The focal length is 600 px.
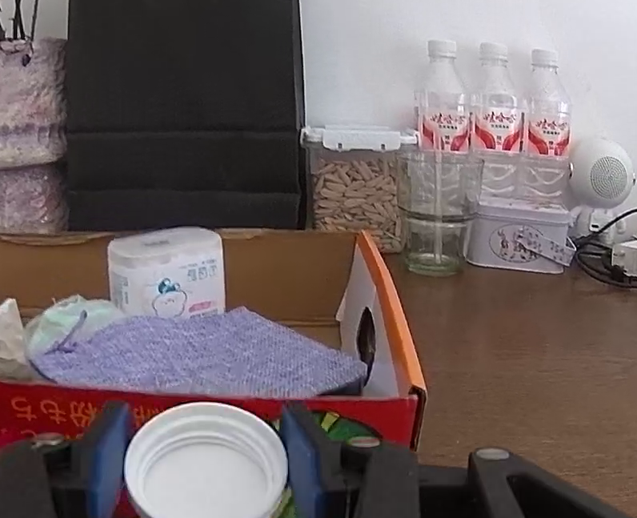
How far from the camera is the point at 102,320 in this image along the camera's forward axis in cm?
28.6

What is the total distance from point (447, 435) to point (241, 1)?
0.450 meters

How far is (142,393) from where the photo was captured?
188mm

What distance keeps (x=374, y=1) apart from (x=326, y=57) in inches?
3.52

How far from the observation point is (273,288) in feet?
1.363

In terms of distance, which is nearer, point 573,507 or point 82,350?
point 573,507

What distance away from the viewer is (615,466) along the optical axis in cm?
26.5

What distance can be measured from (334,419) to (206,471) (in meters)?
0.082

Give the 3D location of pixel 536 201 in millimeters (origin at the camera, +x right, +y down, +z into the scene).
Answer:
(235, -61, 607)

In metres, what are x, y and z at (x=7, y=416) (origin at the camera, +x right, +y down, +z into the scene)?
(-0.112, 0.059, 0.191)

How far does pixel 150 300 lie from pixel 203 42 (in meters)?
0.353

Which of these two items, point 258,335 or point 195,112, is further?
point 195,112

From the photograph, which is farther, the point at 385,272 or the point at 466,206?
the point at 466,206

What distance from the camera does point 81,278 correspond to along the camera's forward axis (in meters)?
0.411

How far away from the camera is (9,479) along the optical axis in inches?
2.86

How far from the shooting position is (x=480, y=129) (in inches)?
24.84

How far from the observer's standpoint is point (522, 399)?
0.332 meters

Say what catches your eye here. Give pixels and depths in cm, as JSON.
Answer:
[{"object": "purple woven pouch", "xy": [206, 357], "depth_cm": 28.8}, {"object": "single white bottle cap", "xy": [206, 477], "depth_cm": 11.6}]
